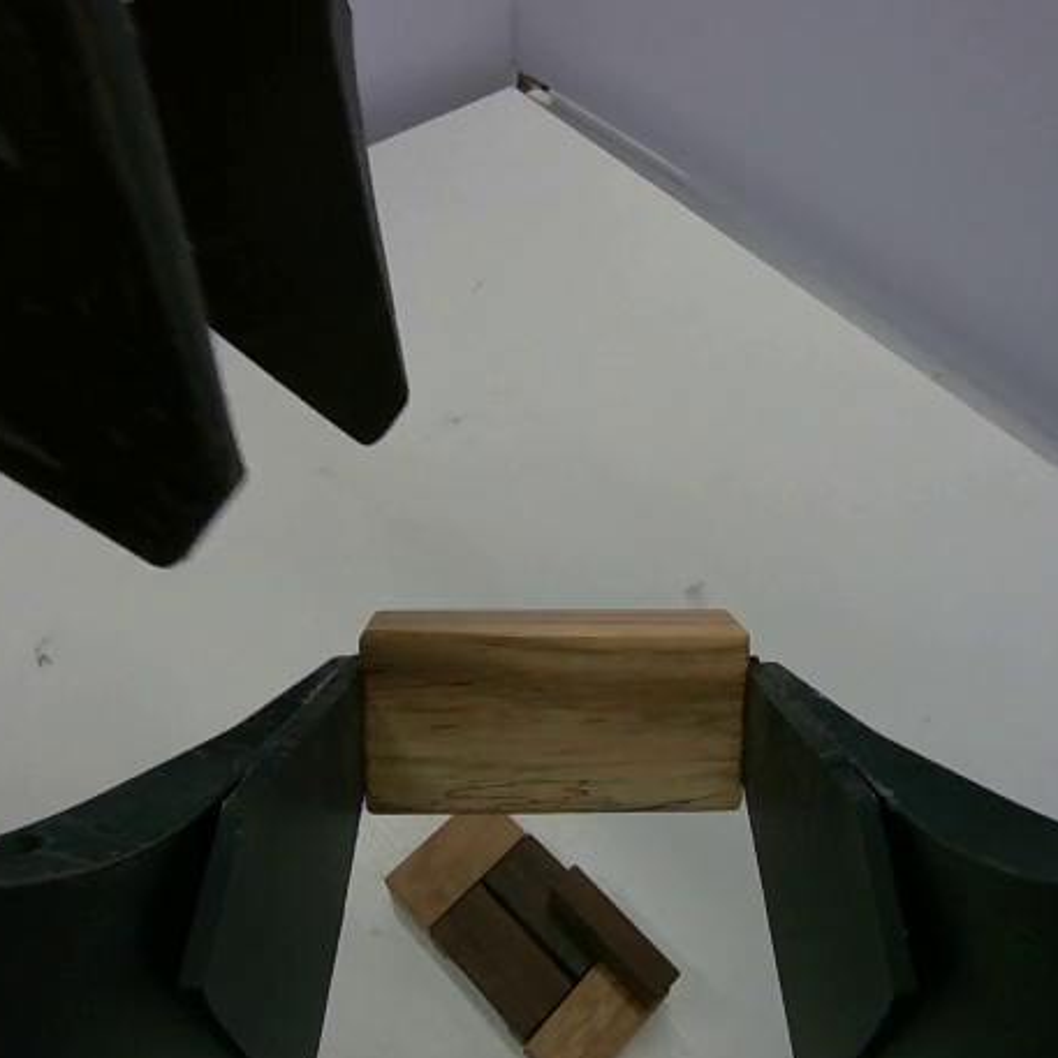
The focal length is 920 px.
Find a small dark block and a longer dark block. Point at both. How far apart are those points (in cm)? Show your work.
Small dark block: pixel (584, 904), depth ≈ 36.8 cm
Longer dark block: pixel (480, 936), depth ≈ 38.6 cm
Difference across the image ≈ 4.8 cm
Depth difference = 38.6 − 36.8 = 1.8 cm
Distance = √(difference across the image² + depth difference²) = √(4.8² + 1.8²) = 5.1 cm
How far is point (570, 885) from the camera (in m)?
0.372
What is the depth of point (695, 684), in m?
0.138
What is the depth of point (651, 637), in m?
0.138
